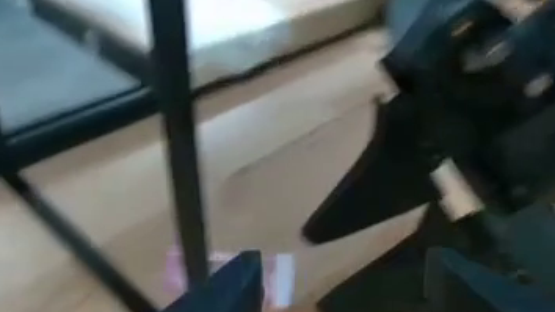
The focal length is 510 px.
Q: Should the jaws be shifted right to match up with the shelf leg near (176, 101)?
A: No
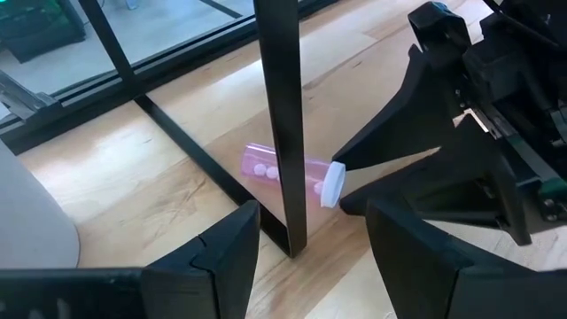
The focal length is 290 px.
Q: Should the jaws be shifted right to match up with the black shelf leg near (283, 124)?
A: No
